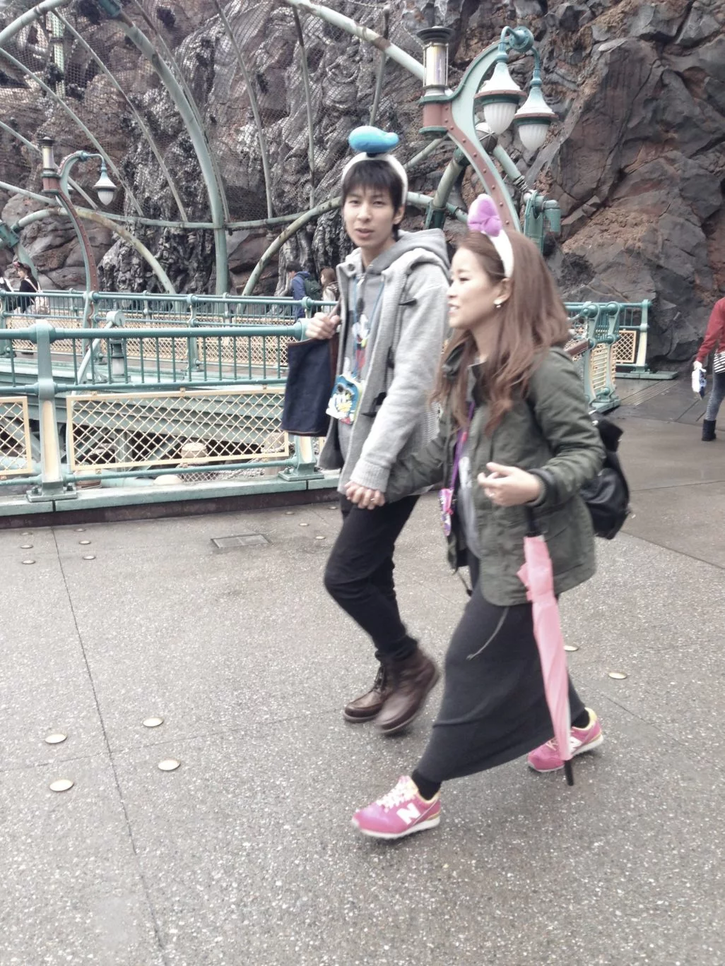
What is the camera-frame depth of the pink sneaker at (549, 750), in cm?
274.4
